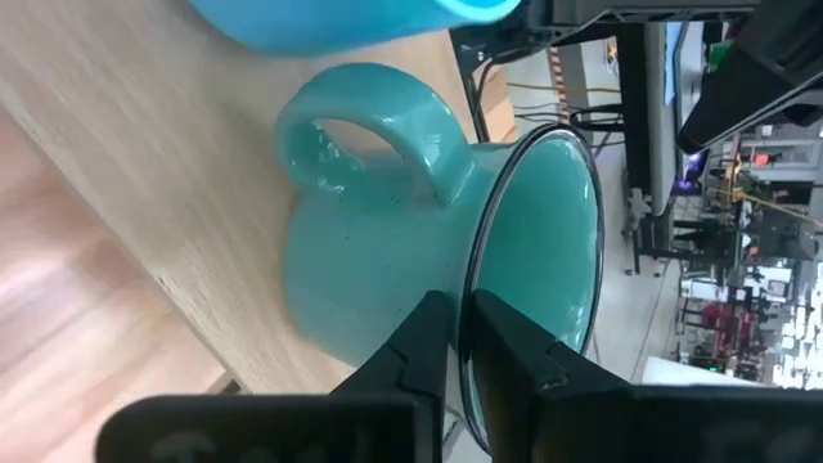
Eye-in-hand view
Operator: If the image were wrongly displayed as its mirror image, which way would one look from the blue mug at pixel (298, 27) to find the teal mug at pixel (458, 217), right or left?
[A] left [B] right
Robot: [A] left
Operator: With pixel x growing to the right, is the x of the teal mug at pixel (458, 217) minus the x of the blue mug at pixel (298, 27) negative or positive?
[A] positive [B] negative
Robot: [A] positive
